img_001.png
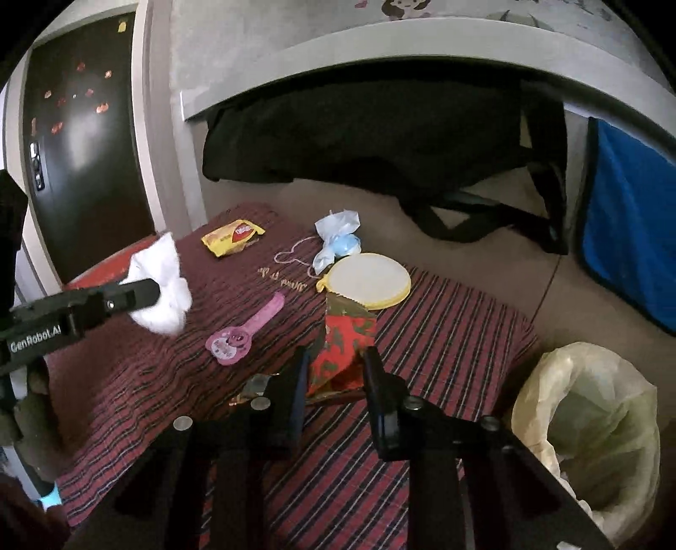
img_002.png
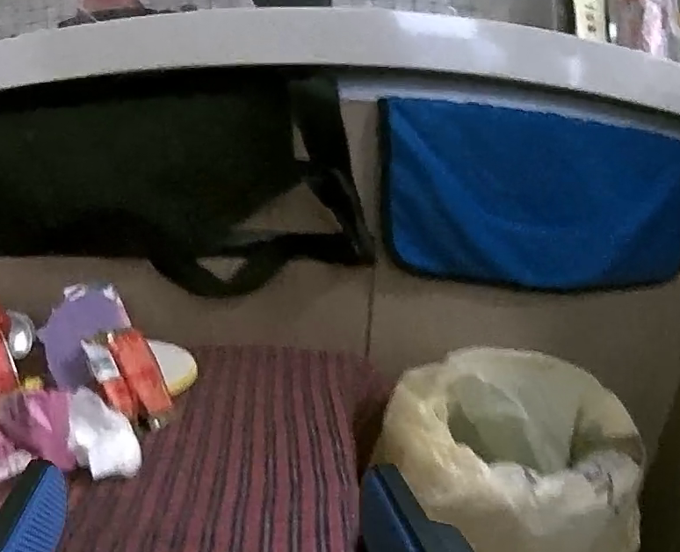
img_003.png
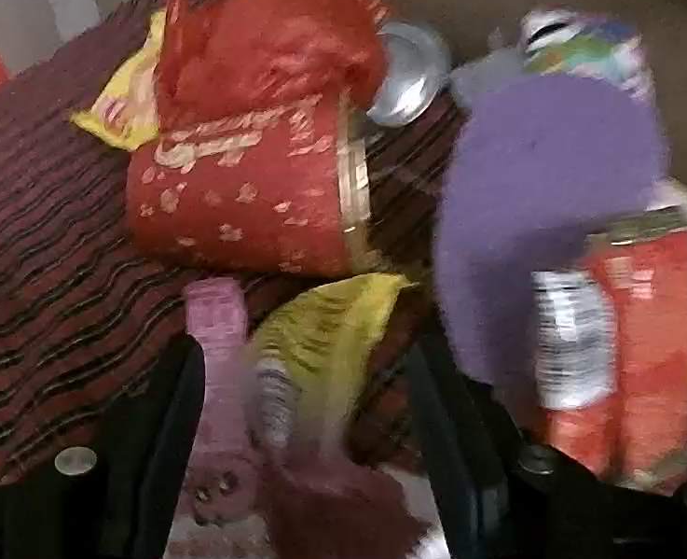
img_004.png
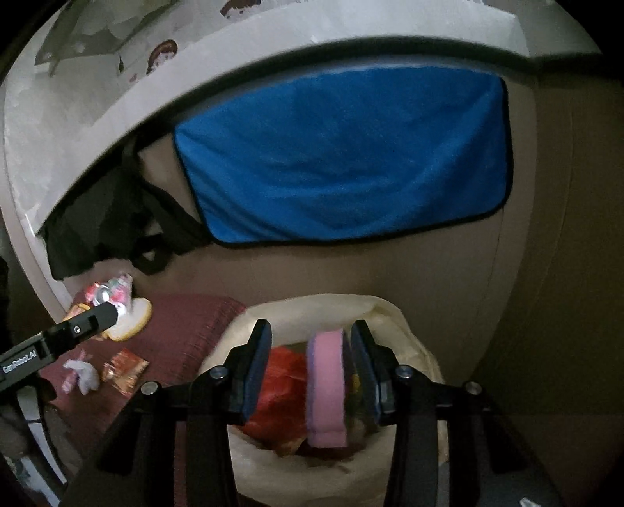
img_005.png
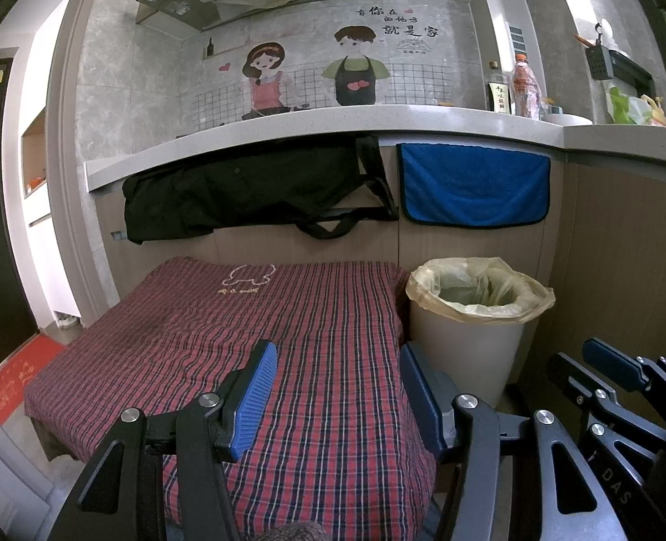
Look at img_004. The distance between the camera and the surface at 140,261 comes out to 0.348 meters.
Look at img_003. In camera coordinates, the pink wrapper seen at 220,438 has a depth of 0.160 meters.
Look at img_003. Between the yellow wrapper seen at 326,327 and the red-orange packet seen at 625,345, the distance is 0.081 meters.
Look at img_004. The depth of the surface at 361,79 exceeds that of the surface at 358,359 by 0.057 meters.
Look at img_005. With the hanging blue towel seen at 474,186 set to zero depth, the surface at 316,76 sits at 0.434 meters.
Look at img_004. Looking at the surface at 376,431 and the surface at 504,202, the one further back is the surface at 504,202.
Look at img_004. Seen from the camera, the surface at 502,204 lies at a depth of 0.188 meters.
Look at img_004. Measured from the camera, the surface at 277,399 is 0.194 meters away.
